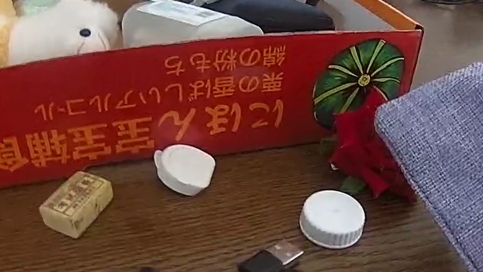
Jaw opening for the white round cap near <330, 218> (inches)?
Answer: Just about 1.1 in.
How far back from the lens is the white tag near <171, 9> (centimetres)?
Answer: Close to 24.1 cm.
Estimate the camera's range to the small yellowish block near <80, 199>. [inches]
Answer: I'd estimate 7.7 in.
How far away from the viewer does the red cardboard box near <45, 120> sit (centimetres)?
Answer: It's about 19.7 cm away.
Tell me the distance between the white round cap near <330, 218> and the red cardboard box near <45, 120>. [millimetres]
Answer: My estimate is 142 mm.
